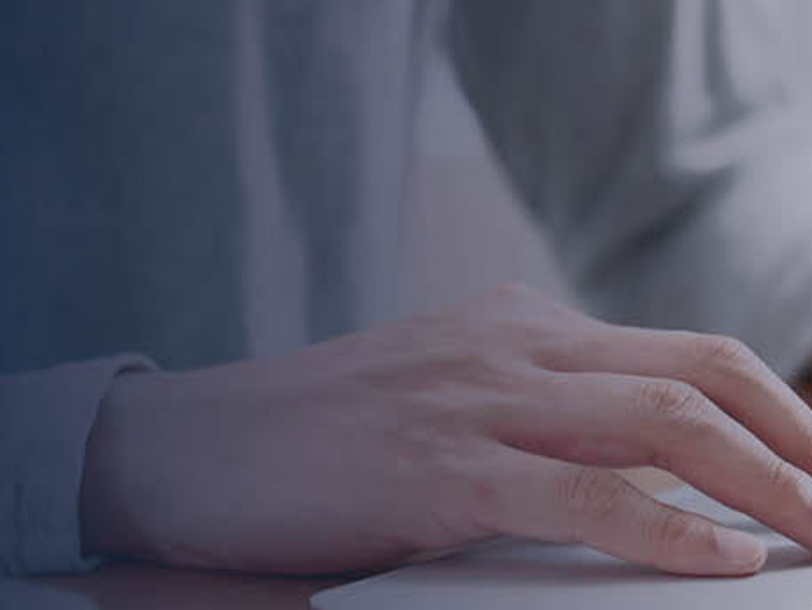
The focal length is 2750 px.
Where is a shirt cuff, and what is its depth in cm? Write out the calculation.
Position in the image: (55, 466)
Opposite edges: (27, 573), (84, 361)
Span in the image = sqrt((84 - 27)^2 + (573 - 361)^2) = 220 px
Physical span ≈ 6.0 cm
Depth = focal length * physical span / span in the image = 2750 * 6.0 / 220 = 75.0 cm
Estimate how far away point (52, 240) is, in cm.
97.1
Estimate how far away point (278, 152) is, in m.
1.115
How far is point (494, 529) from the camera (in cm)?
74.3
